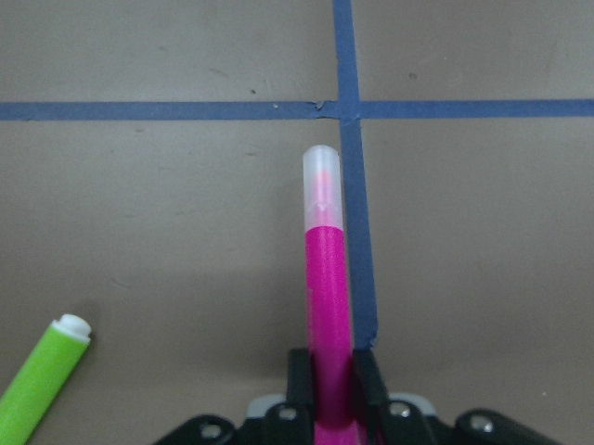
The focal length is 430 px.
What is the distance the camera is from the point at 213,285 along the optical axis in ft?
0.59

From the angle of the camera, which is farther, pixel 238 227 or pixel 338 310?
pixel 238 227

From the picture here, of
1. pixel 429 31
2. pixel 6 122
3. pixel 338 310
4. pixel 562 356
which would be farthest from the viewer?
pixel 429 31

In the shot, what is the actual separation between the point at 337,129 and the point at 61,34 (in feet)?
0.49

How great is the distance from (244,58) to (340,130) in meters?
0.06

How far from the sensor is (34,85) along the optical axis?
0.21 m

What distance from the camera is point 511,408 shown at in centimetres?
16.5

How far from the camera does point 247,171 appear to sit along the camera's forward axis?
197 millimetres

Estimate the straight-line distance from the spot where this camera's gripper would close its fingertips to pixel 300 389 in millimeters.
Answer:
43

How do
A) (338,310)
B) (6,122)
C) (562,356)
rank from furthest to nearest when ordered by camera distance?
(6,122), (562,356), (338,310)

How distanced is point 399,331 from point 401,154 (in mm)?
81

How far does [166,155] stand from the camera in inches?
7.83

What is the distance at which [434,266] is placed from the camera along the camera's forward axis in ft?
0.60

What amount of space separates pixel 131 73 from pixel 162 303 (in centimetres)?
11.7

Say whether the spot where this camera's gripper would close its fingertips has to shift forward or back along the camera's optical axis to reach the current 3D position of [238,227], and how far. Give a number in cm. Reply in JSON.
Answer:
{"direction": "forward", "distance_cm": 2.8}

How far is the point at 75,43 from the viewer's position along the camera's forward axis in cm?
22.0

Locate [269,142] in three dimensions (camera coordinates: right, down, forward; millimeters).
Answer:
(-14, -38, 202)

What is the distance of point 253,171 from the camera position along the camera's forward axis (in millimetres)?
197

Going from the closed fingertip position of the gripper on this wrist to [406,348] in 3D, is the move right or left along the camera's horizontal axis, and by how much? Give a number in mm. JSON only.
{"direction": "right", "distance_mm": 31}

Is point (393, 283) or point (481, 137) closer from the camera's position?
point (393, 283)

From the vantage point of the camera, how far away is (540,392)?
0.17m

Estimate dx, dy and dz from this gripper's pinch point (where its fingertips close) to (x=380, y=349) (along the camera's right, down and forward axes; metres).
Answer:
(0.021, -0.007, 0.011)

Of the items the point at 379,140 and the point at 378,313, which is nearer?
the point at 378,313

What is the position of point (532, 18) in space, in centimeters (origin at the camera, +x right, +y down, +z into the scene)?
(12.6, -11.0, 23.1)

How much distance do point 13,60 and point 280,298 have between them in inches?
7.11

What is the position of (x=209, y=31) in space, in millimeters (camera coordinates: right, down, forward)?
(-47, -100, 224)
